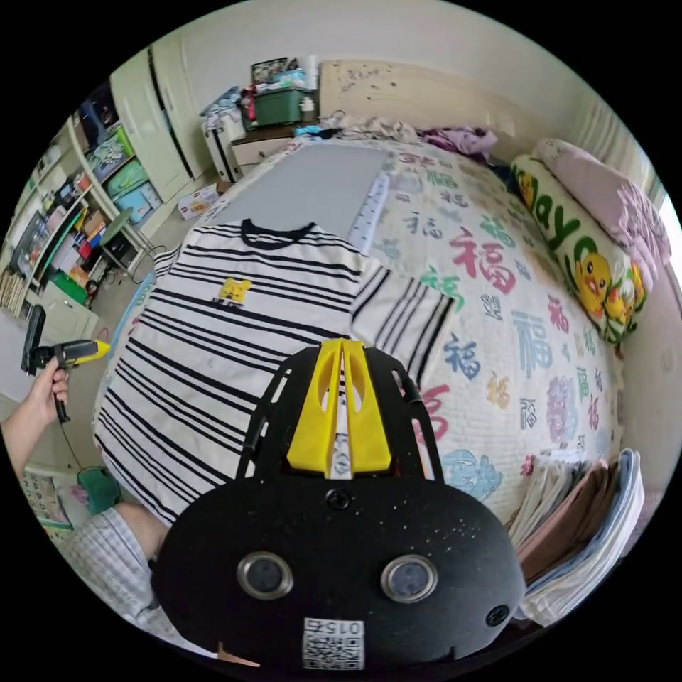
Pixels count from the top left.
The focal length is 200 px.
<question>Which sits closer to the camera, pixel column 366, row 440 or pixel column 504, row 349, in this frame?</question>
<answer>pixel column 366, row 440</answer>
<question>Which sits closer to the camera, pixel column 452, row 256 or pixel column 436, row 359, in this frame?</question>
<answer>pixel column 436, row 359</answer>
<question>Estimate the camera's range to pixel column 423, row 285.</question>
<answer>roughly 38.6 cm</answer>
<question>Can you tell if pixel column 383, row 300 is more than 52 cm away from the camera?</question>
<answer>no</answer>
